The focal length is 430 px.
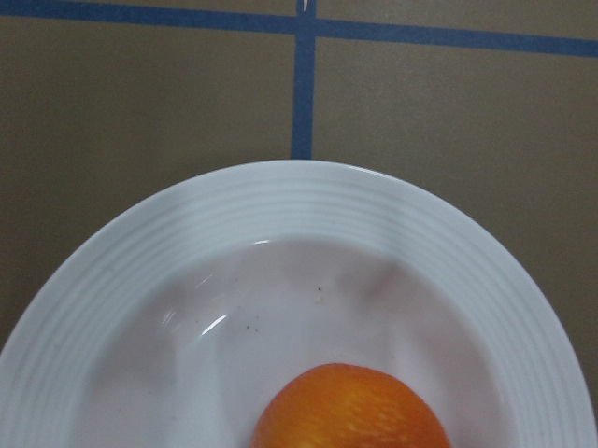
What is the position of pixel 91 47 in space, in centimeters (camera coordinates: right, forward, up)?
(-9.9, 20.7, 8.6)

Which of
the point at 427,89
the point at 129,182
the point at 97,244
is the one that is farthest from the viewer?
the point at 427,89

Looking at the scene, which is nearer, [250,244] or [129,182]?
[250,244]

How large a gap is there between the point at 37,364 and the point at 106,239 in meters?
0.048

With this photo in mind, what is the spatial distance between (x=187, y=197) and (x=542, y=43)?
201 millimetres

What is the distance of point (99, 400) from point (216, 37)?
0.168 metres

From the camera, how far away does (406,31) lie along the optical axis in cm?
22.2

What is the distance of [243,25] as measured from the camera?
0.215 m

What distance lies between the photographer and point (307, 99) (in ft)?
0.689

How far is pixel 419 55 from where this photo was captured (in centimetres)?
22.0

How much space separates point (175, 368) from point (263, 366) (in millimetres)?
34

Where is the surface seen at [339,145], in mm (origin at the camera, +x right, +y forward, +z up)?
(19, 207, 39)

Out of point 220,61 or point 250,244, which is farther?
point 220,61

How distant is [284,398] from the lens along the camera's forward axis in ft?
0.513

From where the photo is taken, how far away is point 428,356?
0.578ft

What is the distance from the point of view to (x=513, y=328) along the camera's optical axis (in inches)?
6.47

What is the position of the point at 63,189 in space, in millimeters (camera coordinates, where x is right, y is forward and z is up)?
(-105, 192, 16)

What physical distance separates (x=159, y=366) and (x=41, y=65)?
150 mm

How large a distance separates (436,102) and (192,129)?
119 mm

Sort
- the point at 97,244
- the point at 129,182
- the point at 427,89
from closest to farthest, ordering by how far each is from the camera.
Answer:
the point at 97,244
the point at 129,182
the point at 427,89

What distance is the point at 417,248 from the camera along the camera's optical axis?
16.8 cm

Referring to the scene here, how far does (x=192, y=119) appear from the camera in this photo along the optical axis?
0.203 m

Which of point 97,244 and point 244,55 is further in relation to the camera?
point 244,55
